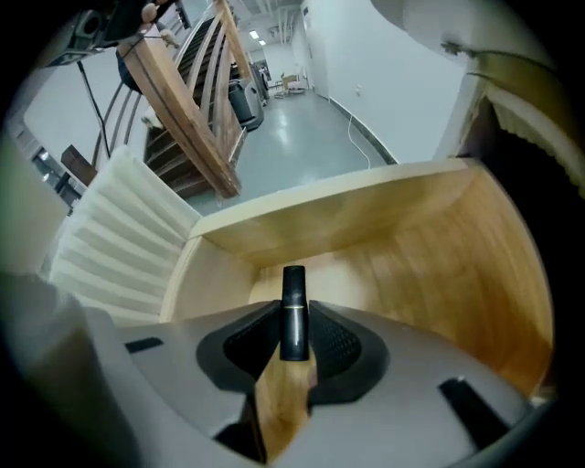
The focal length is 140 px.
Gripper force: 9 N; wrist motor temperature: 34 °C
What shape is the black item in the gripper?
It is a slim cylinder.
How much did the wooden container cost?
Can't tell from the photo.
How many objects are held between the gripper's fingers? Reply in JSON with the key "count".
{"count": 1}
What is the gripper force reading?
9 N
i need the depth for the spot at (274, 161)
about 1.170 m
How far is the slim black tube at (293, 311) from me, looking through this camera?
about 0.116 m
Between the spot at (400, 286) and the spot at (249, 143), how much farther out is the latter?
about 1.327 m
